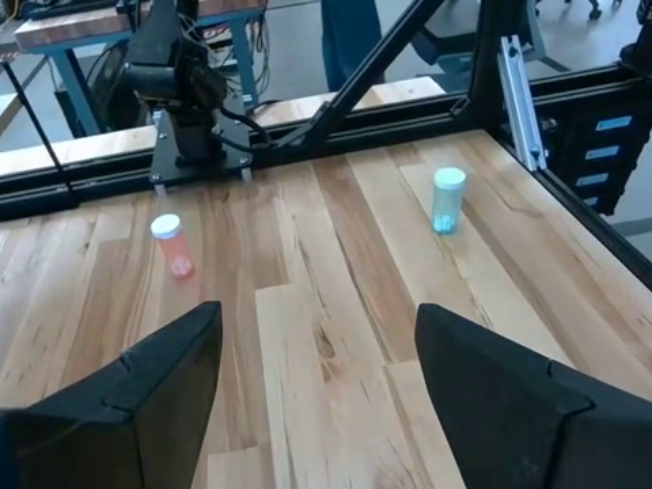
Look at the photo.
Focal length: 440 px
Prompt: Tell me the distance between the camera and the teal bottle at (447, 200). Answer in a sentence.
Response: The depth is 409 millimeters.

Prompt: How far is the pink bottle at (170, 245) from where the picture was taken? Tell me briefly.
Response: 383 millimeters from the camera.

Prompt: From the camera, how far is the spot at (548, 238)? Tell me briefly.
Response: Estimated at 419 millimeters.

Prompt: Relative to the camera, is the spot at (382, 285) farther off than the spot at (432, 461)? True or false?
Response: true

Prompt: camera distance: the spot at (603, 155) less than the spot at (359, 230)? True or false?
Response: false

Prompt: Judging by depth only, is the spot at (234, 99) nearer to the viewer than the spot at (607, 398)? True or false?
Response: false

